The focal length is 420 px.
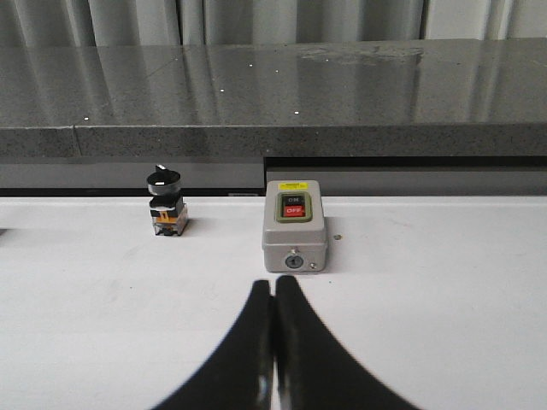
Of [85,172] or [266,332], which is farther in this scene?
[85,172]

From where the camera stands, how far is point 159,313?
35.5 centimetres

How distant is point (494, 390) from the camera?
0.281 meters

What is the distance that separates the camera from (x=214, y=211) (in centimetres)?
50.5

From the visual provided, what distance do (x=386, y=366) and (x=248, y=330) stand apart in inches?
9.91

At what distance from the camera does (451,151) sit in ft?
1.569

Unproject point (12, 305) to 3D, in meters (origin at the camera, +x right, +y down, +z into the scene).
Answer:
(-0.225, 0.096, 0.370)

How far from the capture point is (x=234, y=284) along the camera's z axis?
0.386 m

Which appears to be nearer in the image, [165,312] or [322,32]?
[165,312]

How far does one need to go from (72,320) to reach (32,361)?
0.043 metres

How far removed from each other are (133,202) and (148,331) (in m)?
0.228

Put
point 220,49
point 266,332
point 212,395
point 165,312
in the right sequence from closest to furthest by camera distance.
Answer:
point 212,395, point 266,332, point 165,312, point 220,49

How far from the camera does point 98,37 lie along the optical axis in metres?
1.042

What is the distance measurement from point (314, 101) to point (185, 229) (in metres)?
0.248

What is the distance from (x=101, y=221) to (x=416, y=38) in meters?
0.861

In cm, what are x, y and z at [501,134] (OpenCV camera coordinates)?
(25.2, -6.6, 46.5)

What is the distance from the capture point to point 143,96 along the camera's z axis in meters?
0.615

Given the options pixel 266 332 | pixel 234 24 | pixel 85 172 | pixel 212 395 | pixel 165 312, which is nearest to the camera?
pixel 212 395

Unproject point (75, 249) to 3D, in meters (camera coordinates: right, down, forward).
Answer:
(-0.204, 0.057, 0.442)

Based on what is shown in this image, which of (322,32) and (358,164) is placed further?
(322,32)

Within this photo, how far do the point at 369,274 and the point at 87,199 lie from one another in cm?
36.4

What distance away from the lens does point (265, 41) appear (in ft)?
3.516

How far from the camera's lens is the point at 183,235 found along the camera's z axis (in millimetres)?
460
